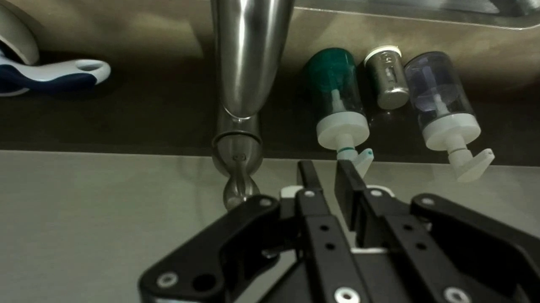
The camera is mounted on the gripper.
If this photo were mirrored horizontally, would the handle appear to the right or left of the small steel cylinder at column 388, row 80?

right

Would rotating the camera to the right push the small steel cylinder at column 388, row 80 further from the centre of view?

no

Ranking the objects by how close they appear to the image's bottom edge, closest first, does the small steel cylinder at column 388, row 80 rank above the handle?

no

